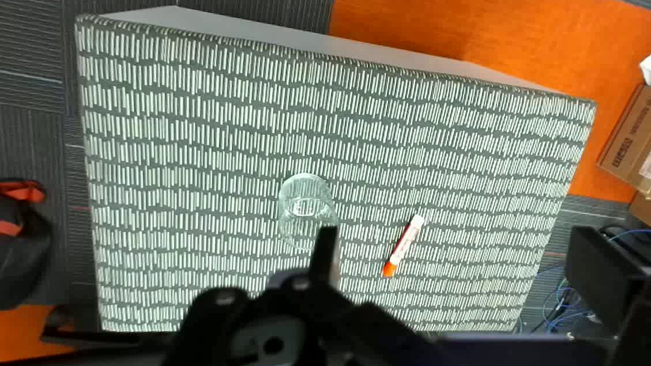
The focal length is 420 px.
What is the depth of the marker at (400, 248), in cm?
73.2
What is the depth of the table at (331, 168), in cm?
63.6
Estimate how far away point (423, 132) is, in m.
0.634
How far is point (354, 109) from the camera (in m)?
0.600
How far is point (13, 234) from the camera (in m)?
1.037
